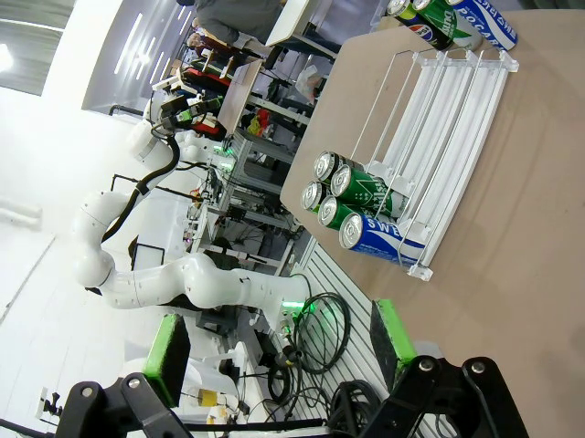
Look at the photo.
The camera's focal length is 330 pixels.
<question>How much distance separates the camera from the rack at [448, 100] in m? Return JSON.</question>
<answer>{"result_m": 0.51}</answer>
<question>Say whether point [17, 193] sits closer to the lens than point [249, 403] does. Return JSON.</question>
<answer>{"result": false}</answer>
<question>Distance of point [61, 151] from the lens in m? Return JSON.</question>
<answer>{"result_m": 3.39}</answer>
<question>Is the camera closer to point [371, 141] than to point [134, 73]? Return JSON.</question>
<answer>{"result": true}</answer>
